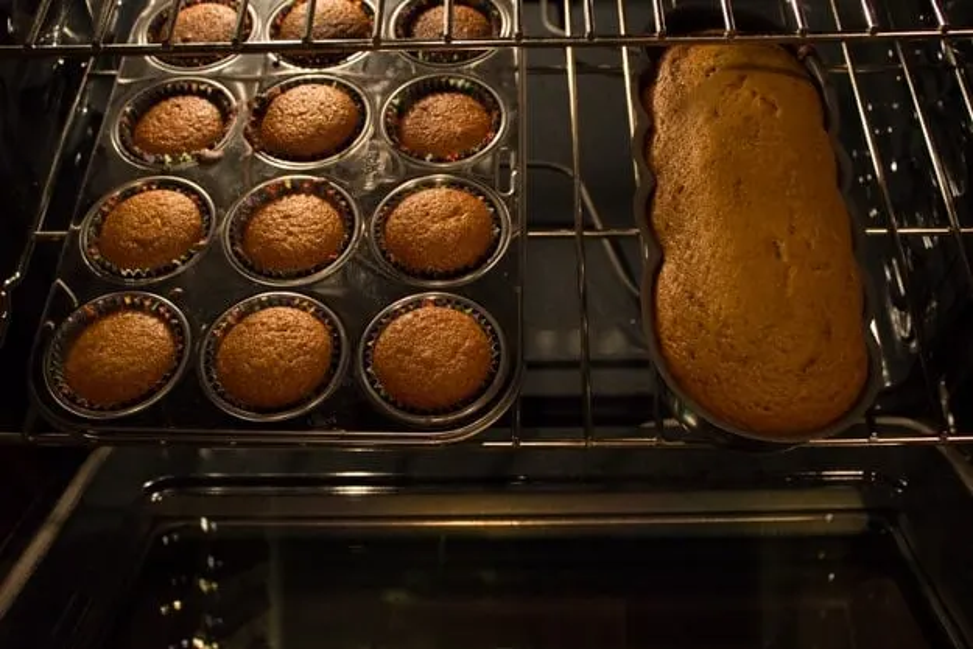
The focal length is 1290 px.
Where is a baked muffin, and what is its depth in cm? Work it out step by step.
Position in the image: (432, 358)
Opposite edges: (372, 366), (489, 352)
Apparent size = sqrt((489 - 372)^2 + (366 - 352)^2) = 118 px
Real size ≈ 5.9 cm
Depth = focal length * real size / apparent size = 1290 * 5.9 / 118 = 64.5 cm
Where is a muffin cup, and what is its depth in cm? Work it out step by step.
Position in the image: (252, 308)
Opposite edges: (200, 374), (346, 335)
Apparent size = sqrt((346 - 200)^2 + (374 - 335)^2) = 151 px
Real size ≈ 7.6 cm
Depth = focal length * real size / apparent size = 1290 * 7.6 / 151 = 64.9 cm
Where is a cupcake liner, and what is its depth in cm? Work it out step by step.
Position in the image: (456, 408)
Opposite edges: (358, 374), (505, 349)
Apparent size = sqrt((505 - 358)^2 + (374 - 349)^2) = 149 px
Real size ≈ 7.3 cm
Depth = focal length * real size / apparent size = 1290 * 7.3 / 149 = 63.2 cm
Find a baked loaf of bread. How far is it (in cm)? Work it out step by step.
Position in the image: (752, 243)
Opposite edges: (718, 47), (783, 439)
Apparent size = sqrt((783 - 718)^2 + (439 - 47)^2) = 397 px
Real size ≈ 18.5 cm
Depth = focal length * real size / apparent size = 1290 * 18.5 / 397 = 60.1 cm
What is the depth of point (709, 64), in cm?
66.8
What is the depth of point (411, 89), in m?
0.743
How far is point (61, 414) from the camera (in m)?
0.626
